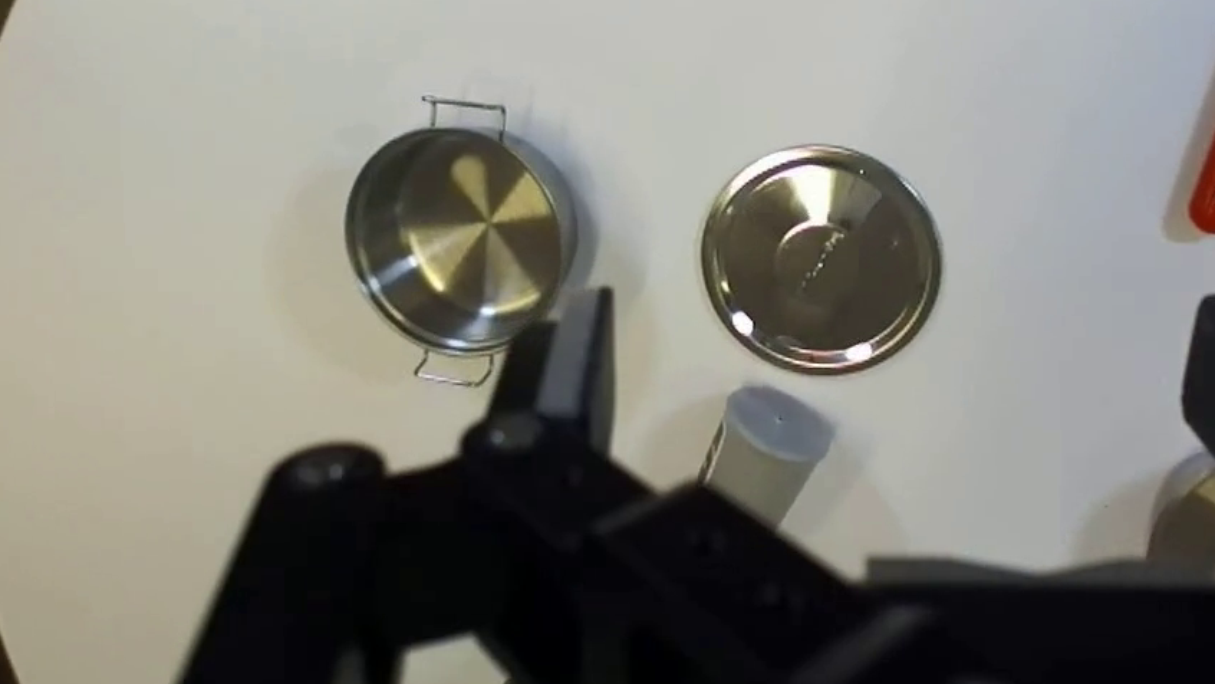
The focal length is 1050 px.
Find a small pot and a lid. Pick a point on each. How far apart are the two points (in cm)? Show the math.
Small pot: at (458, 201), depth ≈ 46.7 cm
Lid: at (822, 245), depth ≈ 44.0 cm
Difference in the image plane ≈ 15.9 cm
Depth difference = 46.7 - 44.0 = 2.7 cm
Total distance = √(difference in the image plane² + depth difference²) = √(15.9² + 2.7²) = 16.1 cm
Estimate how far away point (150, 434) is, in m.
0.560
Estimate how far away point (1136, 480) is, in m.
0.435
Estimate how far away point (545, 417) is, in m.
0.119
